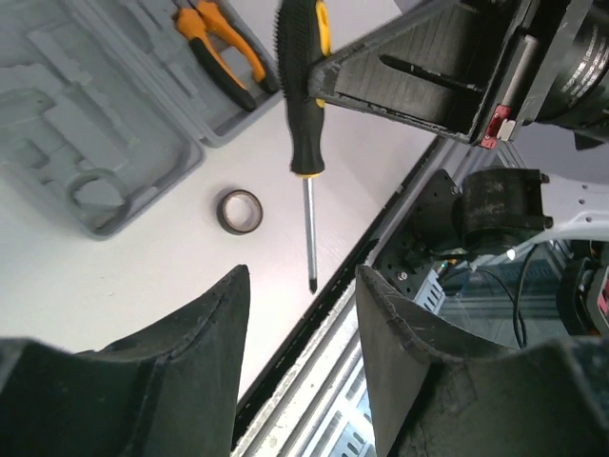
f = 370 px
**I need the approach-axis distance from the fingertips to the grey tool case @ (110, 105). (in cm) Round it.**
19cm.

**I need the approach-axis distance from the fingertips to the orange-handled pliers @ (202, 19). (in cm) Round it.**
30cm.

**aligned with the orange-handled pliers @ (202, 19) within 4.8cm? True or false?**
False.

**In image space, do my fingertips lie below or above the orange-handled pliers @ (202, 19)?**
Below.

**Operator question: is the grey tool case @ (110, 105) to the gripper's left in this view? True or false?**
True.

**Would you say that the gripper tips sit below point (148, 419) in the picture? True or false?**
False.

